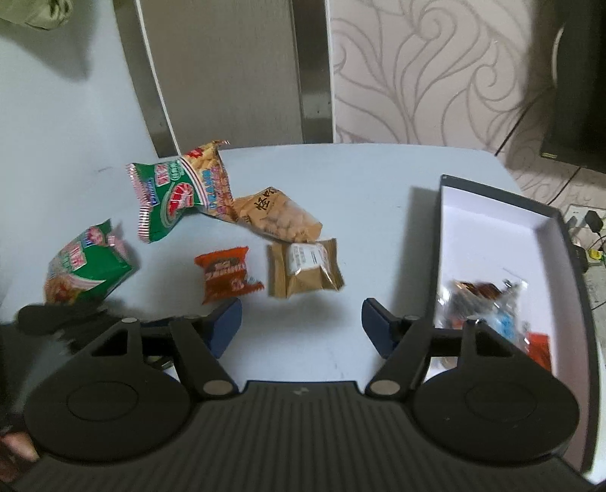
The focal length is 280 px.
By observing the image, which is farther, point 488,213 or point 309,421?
point 488,213

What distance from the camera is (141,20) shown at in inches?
13.54

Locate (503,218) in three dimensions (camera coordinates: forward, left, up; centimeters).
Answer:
(28.5, -24.8, 2.3)

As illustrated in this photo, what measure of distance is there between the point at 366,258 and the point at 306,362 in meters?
0.119

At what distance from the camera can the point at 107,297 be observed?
0.854ft

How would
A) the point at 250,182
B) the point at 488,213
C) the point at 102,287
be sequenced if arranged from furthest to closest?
the point at 250,182
the point at 488,213
the point at 102,287

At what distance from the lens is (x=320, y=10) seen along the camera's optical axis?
0.334 m

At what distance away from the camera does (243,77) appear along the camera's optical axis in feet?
1.443

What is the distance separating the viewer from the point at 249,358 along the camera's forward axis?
0.690 ft

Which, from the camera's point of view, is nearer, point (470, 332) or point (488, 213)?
point (470, 332)

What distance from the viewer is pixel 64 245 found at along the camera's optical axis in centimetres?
33.2

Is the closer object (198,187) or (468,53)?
(198,187)

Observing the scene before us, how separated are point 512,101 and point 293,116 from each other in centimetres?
47.2

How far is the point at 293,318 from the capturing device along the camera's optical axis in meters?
0.234

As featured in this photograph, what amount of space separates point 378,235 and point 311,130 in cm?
28.9

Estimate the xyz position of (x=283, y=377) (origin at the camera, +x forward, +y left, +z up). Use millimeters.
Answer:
(198, 14, -107)

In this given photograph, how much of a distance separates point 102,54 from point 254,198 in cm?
58.4

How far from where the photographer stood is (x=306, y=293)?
251 millimetres

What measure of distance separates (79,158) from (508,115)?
994 mm

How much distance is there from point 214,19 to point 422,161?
1.376ft

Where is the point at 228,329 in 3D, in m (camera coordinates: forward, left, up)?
(0.110, 0.030, -0.038)

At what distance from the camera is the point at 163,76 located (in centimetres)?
43.8

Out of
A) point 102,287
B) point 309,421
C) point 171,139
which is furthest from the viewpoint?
point 171,139
